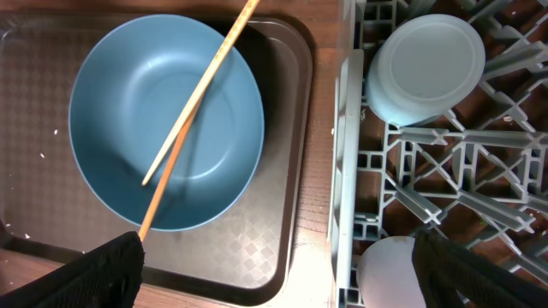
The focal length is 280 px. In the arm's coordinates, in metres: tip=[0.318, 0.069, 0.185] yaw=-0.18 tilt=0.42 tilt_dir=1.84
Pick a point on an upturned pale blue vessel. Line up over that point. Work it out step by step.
Upturned pale blue vessel: at (425, 68)
Where the gripper would land: (308, 177)
Offset right in the image ≈ 0.075 m
Offset up in the image ≈ 0.081 m
Image right, in the arm's axes = (cos(yaw), sin(yaw)) = (cos(-0.18), sin(-0.18)) = (0.984, -0.179)
Image up, in the arm's axes = (-sin(yaw), cos(yaw)) = (0.179, 0.984)
Move = offset right × image right + offset up × image up = 0.075 × (0.984, -0.179) + 0.081 × (0.179, 0.984) = (0.088, 0.066) m
New position = tip + move = (0.318, 0.069) + (0.088, 0.066) = (0.406, 0.135) m
Length of the move = √(0.088² + 0.066²) = 0.110 m
Already lined up (within 0.02 m)? 0.110 ≥ 0.02, so no
